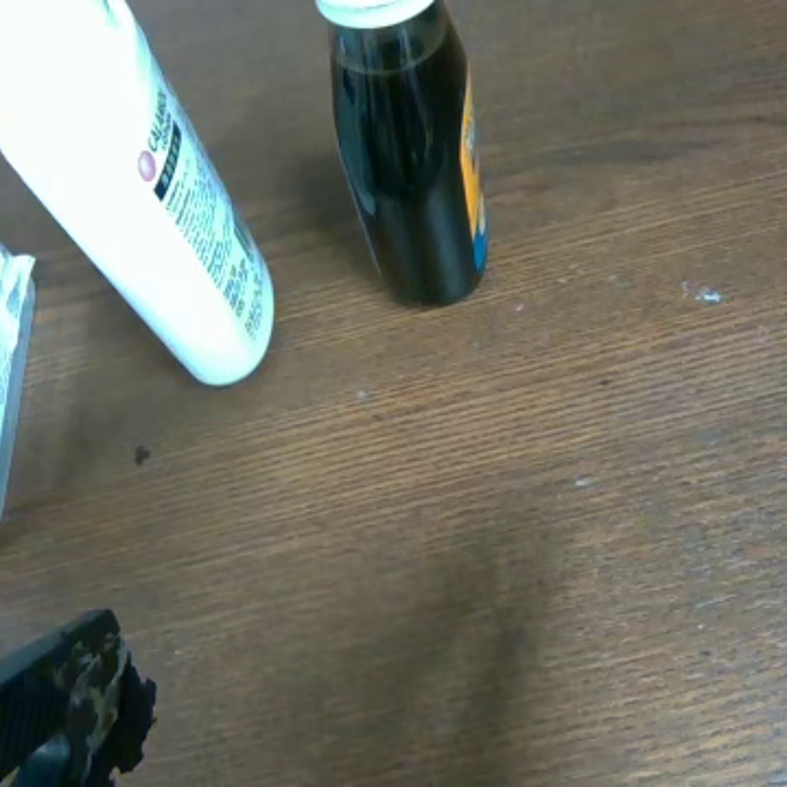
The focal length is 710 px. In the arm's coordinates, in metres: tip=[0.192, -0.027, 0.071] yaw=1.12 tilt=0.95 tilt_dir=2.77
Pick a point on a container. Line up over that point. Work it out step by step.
Container: at (95, 134)
Going straight down, the gripper lands at: (505, 714)
Gap right in the picture ≈ -0.077 m
Gap up in the picture ≈ 0.101 m
Picture right, in the arm's axes = (cos(yaw), sin(yaw)) = (cos(1.12), sin(1.12)) = (0.436, 0.900)
Picture up, in the arm's axes = (-sin(yaw), cos(yaw)) = (-0.900, 0.436)
Move = gap right × picture right + gap up × picture up = -0.077 × (0.436, 0.900) + 0.101 × (-0.900, 0.436) = (-0.124, -0.025) m
Target = tip + move = (0.192, -0.027) + (-0.124, -0.025) = (0.068, -0.052) m
Distance to move = √((-0.124)² + (-0.025)²) = 0.126 m
Lined up before moving (within 0.02 m)? 0.126 ≥ 0.02, so no
